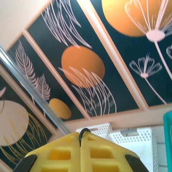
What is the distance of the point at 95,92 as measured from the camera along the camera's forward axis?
749 millimetres

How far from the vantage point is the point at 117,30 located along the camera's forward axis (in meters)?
0.533

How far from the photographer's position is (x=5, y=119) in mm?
769

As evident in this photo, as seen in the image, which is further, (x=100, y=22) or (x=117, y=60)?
(x=117, y=60)

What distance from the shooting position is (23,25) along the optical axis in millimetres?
685

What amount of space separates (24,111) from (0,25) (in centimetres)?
51.4

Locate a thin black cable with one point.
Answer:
[81,134]

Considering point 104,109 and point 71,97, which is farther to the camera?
point 71,97

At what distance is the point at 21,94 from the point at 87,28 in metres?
0.595

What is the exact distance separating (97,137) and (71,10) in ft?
1.903

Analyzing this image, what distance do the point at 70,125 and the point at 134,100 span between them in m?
0.524

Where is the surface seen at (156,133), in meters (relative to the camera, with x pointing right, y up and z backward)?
(0.325, -0.220, -0.665)

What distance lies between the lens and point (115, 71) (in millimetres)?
633

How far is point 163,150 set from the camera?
1.909ft

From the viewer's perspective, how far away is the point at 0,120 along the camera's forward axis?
0.749 m

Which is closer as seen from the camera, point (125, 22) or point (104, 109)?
point (125, 22)

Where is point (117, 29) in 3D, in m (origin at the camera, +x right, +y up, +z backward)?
(0.115, 0.209, -0.535)

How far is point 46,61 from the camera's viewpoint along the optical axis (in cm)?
76.2
